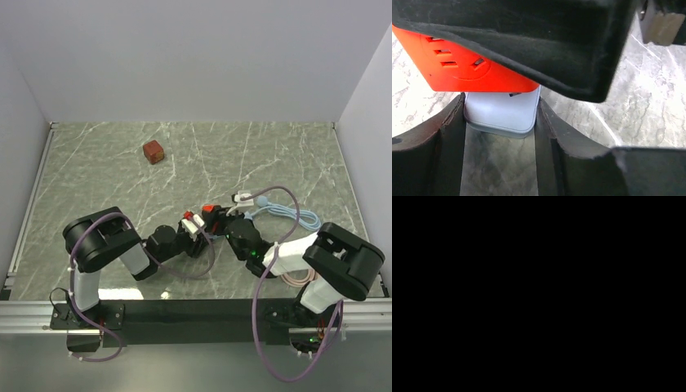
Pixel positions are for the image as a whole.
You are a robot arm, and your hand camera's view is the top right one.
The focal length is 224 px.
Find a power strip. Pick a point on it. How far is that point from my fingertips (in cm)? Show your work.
Where the fingertips would meet: pixel (502, 102), depth ~ 14.9 cm
Power strip: pixel (502, 114), depth ~ 12.5 cm
Forward = object depth - fingertip depth = 12.5 - 14.9 = -2.4 cm
Right of the fingertips ~ 0.0 cm
Down from the fingertips ~ 0.4 cm
Total distance = sqrt(forward**2 + right**2 + down**2) = sqrt((-2.4)**2 + 0.0**2 + 0.4**2) = 2.4 cm
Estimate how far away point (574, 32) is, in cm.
5.5
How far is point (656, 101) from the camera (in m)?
0.167
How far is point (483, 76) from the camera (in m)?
0.095
